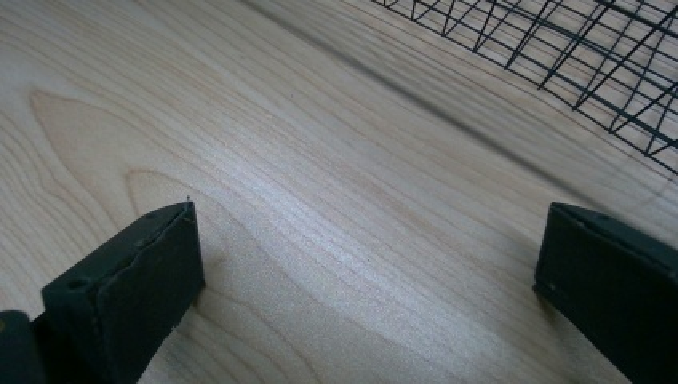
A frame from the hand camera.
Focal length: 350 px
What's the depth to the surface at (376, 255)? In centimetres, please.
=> 9.9
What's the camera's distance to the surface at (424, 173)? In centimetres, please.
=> 11.1
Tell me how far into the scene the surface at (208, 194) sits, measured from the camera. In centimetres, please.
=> 10.8
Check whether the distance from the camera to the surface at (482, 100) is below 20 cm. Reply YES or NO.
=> YES
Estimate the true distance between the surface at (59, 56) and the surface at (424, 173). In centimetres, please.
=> 14.7
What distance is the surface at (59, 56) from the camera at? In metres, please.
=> 0.136
